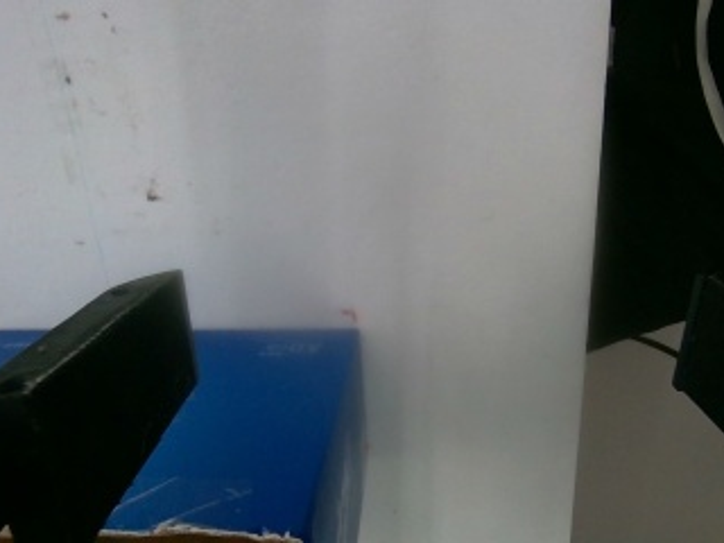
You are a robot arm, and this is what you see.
Tell me: the box at (243, 431) or the spot at pixel (627, 107), which is nearer the camera?
That would be the box at (243, 431).
Find the distance between the spot at pixel (304, 342) and the camera.
Its depth is about 29.2 centimeters.
From the camera, how far is the spot at pixel (697, 510)?
111.3 centimeters.
What's the distance from my viewpoint to the spot at pixel (381, 121)?
27.0 centimeters or so.
Looking at this photo, what's the depth of the spot at pixel (440, 283)?
Estimated at 29.5 centimeters.
How far does the spot at pixel (564, 478) lie from the point of view of this shot?
Its depth is about 32.8 centimeters.
The spot at pixel (200, 412): less than 10 centimeters from camera?
no
